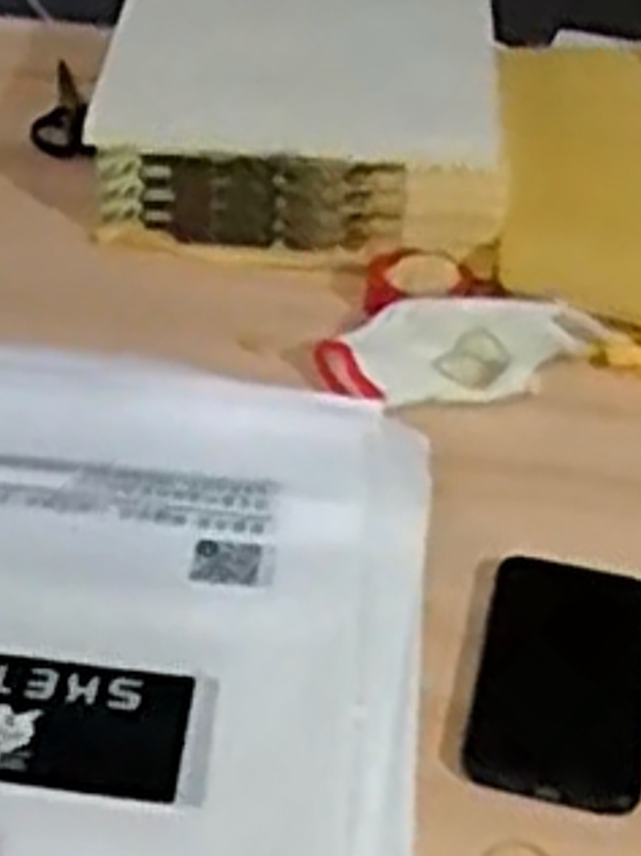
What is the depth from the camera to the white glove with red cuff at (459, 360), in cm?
100.0
